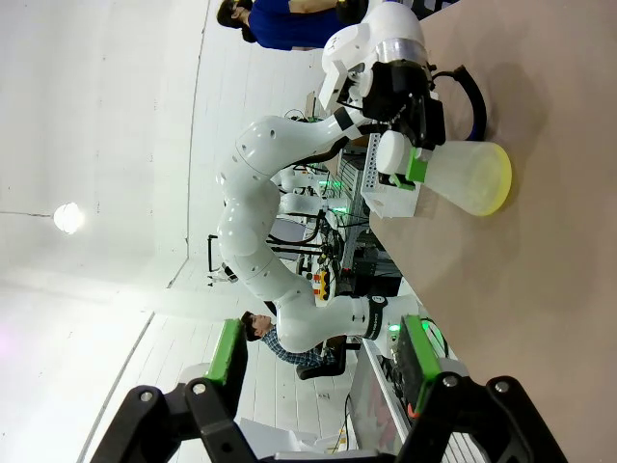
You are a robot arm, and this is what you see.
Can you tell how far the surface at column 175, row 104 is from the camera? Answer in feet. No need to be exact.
approximately 12 feet
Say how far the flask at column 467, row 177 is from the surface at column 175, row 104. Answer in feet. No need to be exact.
approximately 13 feet
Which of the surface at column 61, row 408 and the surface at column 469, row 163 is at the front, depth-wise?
the surface at column 469, row 163
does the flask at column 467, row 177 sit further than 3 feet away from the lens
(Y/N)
N
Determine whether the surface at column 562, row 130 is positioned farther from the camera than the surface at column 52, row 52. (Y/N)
N
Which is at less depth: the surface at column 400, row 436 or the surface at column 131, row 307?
the surface at column 400, row 436
